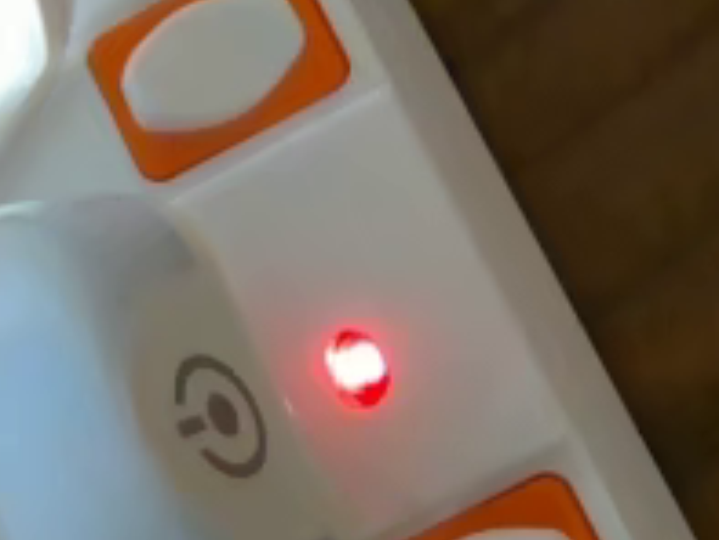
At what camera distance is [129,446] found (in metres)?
0.080

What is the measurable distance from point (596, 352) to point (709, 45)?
32 millimetres

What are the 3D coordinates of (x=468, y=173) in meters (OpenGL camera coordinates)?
(0.011, 0.009, -0.114)

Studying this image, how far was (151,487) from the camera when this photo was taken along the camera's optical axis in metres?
0.080

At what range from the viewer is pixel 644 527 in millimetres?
106

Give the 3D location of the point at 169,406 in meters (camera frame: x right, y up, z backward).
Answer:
(-0.013, -0.010, -0.083)

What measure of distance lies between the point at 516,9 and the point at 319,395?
1.80 inches

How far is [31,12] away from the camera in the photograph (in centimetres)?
11.2

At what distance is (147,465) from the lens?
0.262ft

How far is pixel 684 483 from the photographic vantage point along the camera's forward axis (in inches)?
4.62

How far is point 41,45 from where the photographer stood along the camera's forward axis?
0.368 feet

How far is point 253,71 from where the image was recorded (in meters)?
0.110

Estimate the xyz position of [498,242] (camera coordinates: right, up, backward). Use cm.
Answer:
(1.3, 0.3, -11.1)

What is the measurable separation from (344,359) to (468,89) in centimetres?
3.5

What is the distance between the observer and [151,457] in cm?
8.0

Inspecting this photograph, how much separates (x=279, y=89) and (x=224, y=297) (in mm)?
25

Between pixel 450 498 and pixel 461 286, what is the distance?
0.061 feet
